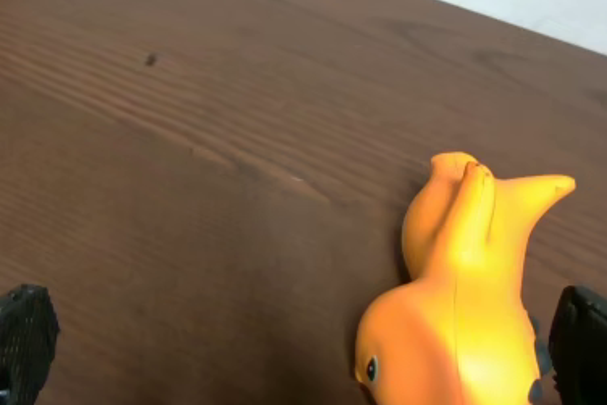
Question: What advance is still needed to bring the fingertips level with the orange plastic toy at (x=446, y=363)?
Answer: Approximately 5.9 cm.

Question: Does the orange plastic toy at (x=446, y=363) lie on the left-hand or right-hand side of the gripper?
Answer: Right.

